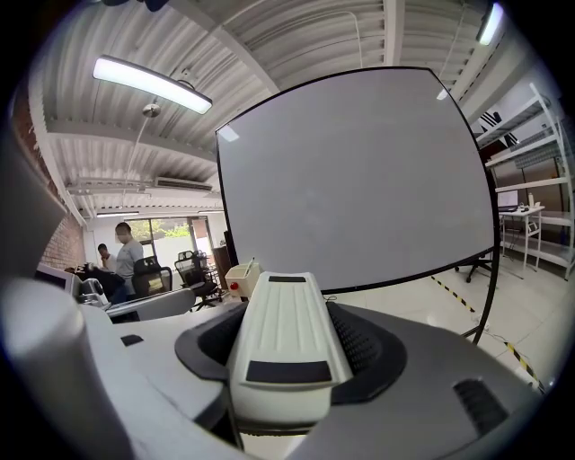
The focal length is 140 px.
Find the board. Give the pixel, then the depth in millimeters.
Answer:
[359, 180], 393 millimeters

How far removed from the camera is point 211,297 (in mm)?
2122

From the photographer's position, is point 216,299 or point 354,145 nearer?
point 354,145

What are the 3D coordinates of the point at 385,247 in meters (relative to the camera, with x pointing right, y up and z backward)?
(0.312, -0.058, -0.381)

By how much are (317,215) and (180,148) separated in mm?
2511

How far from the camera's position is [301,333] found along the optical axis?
6.6cm

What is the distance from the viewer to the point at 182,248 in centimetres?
366.5

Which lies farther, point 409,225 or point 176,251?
point 176,251

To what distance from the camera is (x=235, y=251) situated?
572mm

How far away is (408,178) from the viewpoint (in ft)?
1.105

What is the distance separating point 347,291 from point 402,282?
19.6 centimetres

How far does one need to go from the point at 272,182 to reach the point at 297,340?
49.7 centimetres

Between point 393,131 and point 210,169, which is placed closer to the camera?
point 393,131

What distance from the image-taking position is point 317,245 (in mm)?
455

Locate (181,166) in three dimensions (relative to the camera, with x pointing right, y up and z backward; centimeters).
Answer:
(-208.9, 122.9, -210.6)

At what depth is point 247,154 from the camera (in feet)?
1.721

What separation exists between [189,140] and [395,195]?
8.857 feet

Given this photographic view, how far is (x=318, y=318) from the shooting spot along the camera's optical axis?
0.253 feet

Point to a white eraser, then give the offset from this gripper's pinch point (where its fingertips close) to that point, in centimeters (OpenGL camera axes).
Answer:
[283,345], offset (0.4, -0.9, 4.7)
